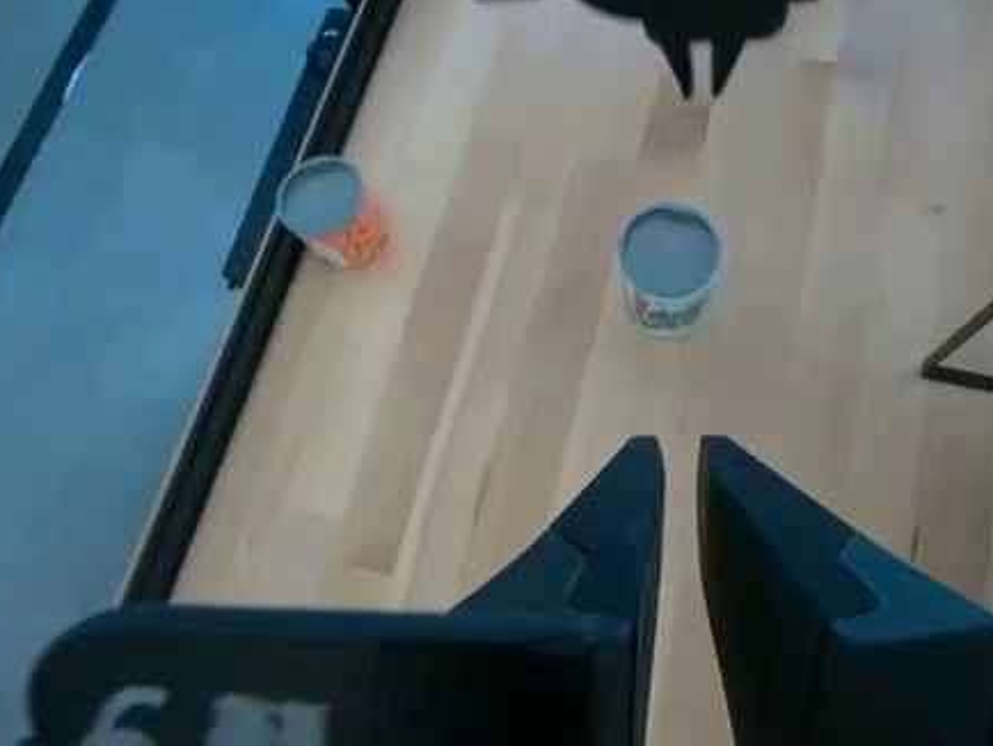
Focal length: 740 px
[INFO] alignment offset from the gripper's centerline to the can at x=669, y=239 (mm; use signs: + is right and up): [29, -47]
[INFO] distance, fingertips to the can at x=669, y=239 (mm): 382
